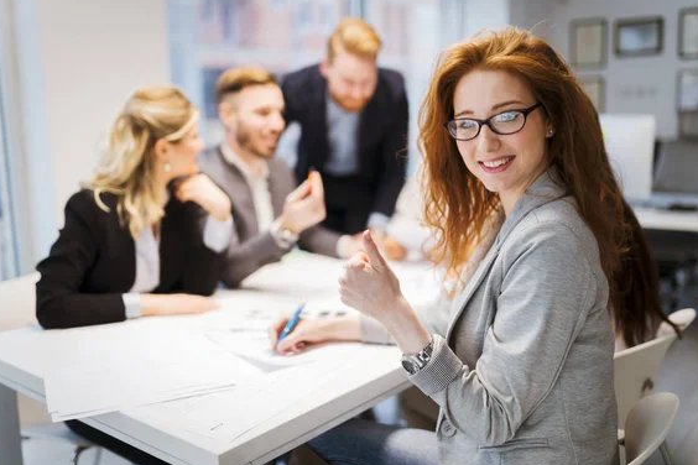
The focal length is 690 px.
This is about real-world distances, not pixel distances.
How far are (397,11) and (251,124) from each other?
3.03 metres

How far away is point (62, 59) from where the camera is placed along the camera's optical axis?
88.8 inches

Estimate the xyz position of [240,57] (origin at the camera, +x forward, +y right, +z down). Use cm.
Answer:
(427, -67, -108)

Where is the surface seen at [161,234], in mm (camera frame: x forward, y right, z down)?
(2112, -573, 6)

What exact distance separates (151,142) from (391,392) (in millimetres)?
1053

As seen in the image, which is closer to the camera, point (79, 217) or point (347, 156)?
point (79, 217)

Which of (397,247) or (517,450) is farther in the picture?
(397,247)

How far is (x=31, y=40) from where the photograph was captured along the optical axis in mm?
2238

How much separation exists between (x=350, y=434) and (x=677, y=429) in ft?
5.70

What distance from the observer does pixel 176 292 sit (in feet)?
7.14

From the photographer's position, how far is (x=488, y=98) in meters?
1.33

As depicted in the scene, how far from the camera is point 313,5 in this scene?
4499 millimetres

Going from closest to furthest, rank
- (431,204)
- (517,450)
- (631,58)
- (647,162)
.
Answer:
(517,450) < (431,204) < (647,162) < (631,58)

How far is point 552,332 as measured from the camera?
1168mm

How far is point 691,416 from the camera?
117 inches

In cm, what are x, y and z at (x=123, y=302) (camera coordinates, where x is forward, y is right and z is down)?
(196, -64, 20)

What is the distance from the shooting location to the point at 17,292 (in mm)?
1987

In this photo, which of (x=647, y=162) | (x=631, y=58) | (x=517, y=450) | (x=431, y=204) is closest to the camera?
(x=517, y=450)

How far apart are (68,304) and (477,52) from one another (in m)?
1.25

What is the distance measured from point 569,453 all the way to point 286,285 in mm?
1361

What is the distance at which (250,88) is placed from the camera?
2478 millimetres

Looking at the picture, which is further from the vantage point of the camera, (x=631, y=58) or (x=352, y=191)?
(x=631, y=58)

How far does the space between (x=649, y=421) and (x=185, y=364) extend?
1004 mm
